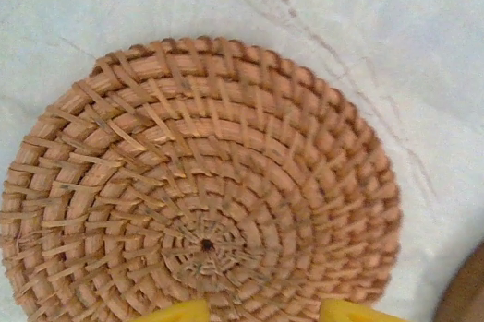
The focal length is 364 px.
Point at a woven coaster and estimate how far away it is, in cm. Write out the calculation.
Pixel: (201, 217)
Endpoints: (20, 147), (389, 280)
Size in the image = sqrt((389 - 20)**2 + (280 - 147)**2) = 392 px
Actual size ~ 10.8 cm
Distance = focal length * actual size / size in the image = 364 * 10.8 / 392 = 10.0 cm
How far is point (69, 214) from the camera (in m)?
0.09
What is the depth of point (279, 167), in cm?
9.7
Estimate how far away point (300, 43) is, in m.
0.09
